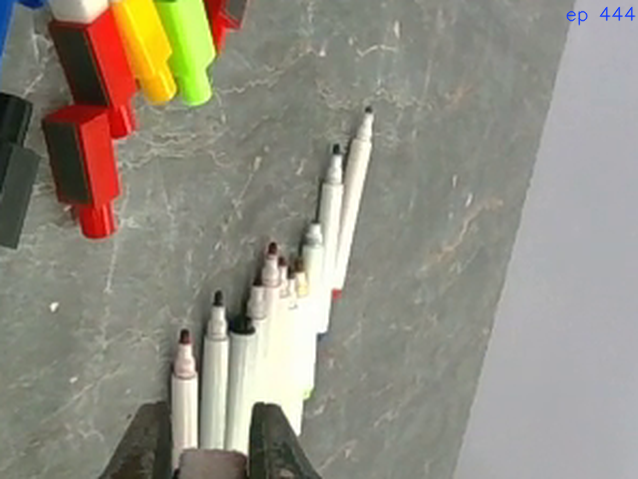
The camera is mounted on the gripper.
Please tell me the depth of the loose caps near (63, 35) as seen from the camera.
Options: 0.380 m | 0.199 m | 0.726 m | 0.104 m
0.199 m
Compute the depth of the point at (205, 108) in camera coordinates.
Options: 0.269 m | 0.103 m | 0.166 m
0.269 m
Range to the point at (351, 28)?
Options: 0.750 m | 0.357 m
0.357 m
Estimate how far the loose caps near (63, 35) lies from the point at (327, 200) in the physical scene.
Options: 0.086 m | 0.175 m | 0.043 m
0.175 m
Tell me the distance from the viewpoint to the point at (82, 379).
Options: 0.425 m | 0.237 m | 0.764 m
0.237 m
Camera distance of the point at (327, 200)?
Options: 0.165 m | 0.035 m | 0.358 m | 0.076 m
0.358 m
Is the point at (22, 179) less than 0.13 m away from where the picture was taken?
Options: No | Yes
No
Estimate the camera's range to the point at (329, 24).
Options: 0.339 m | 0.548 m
0.339 m
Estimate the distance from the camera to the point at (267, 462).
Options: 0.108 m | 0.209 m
0.108 m
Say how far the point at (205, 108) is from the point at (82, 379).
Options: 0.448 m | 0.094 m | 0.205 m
0.094 m
